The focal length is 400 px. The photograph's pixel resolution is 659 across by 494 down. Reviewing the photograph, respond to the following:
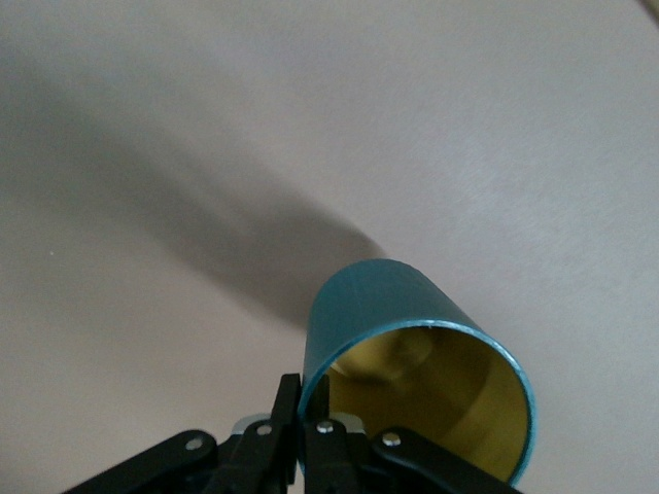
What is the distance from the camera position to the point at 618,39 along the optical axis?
23.0cm

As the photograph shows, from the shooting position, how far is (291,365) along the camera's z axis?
292 millimetres

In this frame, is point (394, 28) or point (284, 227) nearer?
point (394, 28)

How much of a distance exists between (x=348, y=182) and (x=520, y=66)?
122mm

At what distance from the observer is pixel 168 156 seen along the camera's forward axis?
0.249 metres

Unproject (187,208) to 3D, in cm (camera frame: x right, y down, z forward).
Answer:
(-9.4, -2.6, 25.8)

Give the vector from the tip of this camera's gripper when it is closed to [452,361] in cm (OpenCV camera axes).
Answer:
(7.0, -0.4, 3.2)

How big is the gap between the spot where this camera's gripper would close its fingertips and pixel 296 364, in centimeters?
13.1

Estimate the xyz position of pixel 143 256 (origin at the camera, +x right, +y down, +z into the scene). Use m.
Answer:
(-0.127, 0.006, 0.268)

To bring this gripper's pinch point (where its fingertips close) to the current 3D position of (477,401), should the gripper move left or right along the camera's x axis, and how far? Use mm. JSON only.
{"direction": "right", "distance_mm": 72}

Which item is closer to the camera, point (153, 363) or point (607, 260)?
point (607, 260)

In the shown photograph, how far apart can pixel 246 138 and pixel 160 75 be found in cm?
6.2

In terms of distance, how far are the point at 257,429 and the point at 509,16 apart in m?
0.247

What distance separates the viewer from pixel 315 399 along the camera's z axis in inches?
5.40

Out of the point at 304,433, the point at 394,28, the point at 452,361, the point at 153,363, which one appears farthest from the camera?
the point at 153,363

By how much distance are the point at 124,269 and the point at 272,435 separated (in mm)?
205

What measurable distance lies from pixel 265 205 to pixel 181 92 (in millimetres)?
84

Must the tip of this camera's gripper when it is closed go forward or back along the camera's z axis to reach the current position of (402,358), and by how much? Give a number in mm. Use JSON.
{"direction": "forward", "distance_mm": 59}

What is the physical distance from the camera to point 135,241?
265 millimetres

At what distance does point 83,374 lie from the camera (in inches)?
11.72

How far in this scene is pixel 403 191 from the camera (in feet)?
0.842

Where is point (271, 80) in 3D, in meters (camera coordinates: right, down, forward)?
(-0.036, -0.100, 0.236)

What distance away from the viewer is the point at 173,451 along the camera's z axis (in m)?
0.105

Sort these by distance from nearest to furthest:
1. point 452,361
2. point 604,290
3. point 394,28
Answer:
point 452,361 < point 394,28 < point 604,290

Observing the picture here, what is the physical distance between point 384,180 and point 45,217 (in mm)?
225

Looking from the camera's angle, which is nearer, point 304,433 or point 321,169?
point 304,433

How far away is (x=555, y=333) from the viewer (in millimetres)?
281
